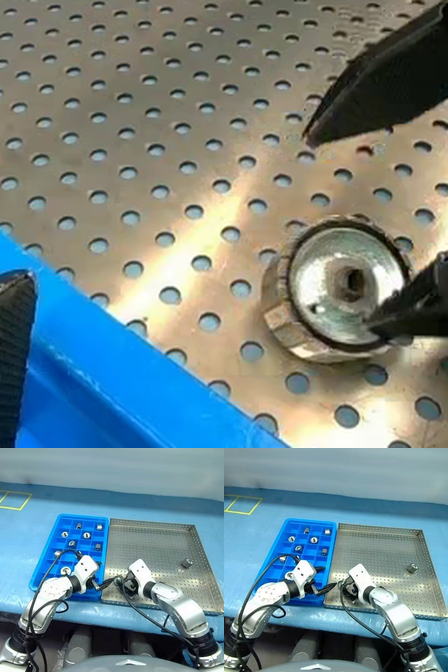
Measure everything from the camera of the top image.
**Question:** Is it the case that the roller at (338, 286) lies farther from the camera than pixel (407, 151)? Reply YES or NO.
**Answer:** NO

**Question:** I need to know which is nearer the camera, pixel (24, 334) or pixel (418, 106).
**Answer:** pixel (24, 334)

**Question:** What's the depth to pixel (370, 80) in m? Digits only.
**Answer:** 0.196

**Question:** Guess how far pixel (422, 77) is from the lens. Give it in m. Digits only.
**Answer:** 0.192

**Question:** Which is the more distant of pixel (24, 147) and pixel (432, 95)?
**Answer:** pixel (24, 147)

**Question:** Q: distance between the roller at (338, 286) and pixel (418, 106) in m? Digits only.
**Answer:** 0.065

